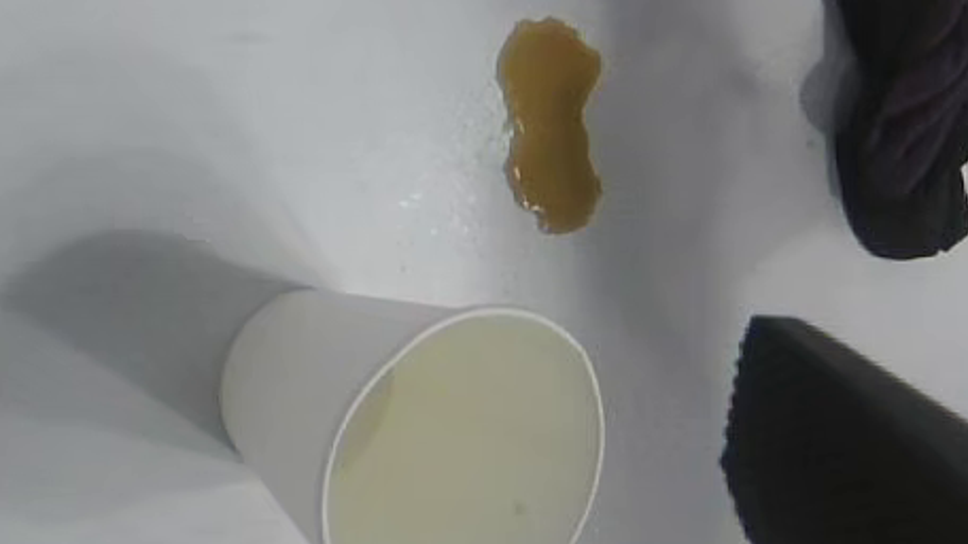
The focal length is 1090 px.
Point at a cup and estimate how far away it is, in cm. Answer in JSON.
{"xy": [425, 438], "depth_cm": 28.1}
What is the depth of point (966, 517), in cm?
8.2
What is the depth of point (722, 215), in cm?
36.5
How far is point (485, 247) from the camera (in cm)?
31.8
